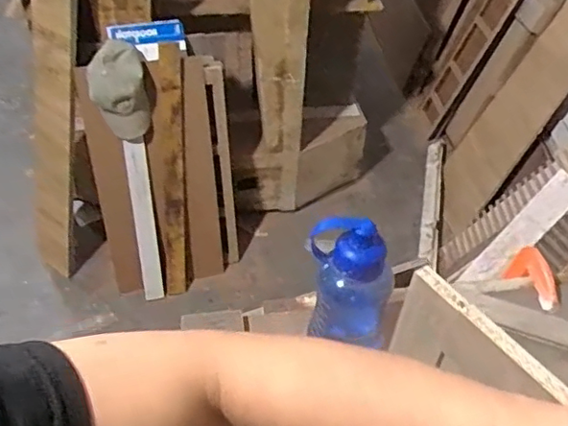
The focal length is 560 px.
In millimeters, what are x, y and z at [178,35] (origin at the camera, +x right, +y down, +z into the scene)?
(-283, -480, 1516)

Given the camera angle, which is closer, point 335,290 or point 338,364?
point 338,364

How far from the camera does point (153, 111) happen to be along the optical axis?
1.48 m

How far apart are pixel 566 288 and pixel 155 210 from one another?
1.23 metres

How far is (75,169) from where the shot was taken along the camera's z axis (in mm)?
1738

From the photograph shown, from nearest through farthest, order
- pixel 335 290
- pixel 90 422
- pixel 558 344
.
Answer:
1. pixel 90 422
2. pixel 335 290
3. pixel 558 344

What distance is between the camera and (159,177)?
5.529 ft

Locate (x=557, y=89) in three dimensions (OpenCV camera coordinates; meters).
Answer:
(0.943, -0.425, 1.937)

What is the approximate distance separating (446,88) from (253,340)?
2510 mm

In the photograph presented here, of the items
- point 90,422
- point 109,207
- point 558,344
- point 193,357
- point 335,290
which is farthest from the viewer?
point 109,207

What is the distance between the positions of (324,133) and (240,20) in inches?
22.37

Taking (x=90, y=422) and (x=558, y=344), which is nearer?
(x=90, y=422)

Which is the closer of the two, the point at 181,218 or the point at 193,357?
the point at 193,357

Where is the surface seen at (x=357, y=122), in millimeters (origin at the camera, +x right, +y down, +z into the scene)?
(282, -349, 2165)

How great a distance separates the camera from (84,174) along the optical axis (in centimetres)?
173.7

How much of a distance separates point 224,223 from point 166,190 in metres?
0.26

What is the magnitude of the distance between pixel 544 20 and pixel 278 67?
110.1cm

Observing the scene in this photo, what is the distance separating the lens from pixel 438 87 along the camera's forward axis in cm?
276.4

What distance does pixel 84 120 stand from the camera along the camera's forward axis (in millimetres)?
1533

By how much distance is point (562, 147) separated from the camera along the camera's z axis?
6.059ft

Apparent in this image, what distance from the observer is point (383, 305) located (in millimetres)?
761

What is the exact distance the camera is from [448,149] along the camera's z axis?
2.68 metres

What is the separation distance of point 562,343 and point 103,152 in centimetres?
127.2
